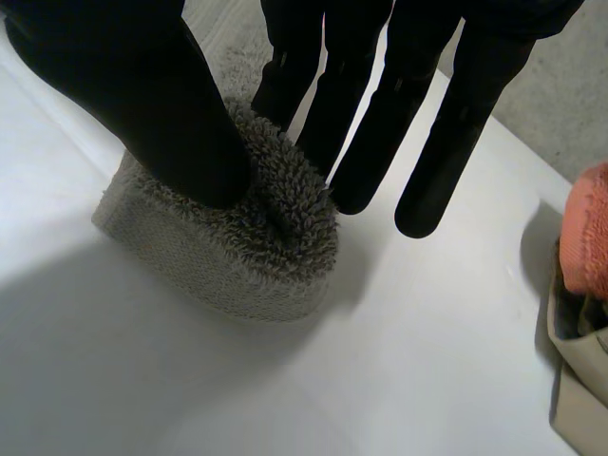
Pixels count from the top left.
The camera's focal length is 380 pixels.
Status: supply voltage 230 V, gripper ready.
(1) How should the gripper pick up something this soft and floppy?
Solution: Pinch a fold and lift gently
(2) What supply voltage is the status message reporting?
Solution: The supply voltage is reported as 230 V.
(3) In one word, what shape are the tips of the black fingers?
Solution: Rounded
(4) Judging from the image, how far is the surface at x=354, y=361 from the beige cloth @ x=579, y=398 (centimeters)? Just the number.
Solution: 12.9
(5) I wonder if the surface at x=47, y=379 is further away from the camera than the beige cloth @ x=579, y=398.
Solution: no
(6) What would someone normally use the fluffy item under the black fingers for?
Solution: Drying or wiping things
